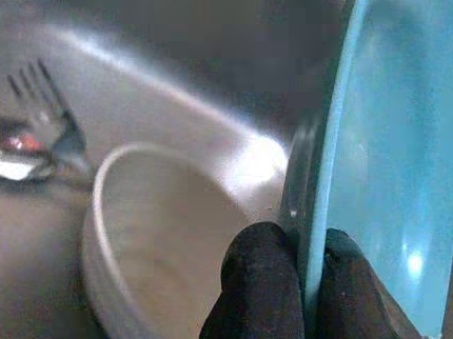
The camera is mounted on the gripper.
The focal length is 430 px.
If the camera swivels sideways, in which direction, right or left, is the teal plate located at x=375, y=167 lost before it is ever centred? Return JSON.
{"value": "left"}

Facing the same way as the lens, would the teal plate located at x=375, y=167 be off to your right or left? Return JSON.
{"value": "right"}

